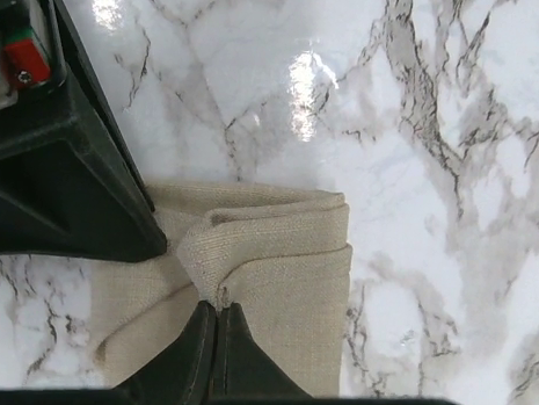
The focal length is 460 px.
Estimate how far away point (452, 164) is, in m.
0.193
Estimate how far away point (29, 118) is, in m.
0.086
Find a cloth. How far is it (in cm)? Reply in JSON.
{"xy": [262, 247], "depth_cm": 14.7}
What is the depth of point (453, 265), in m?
0.199
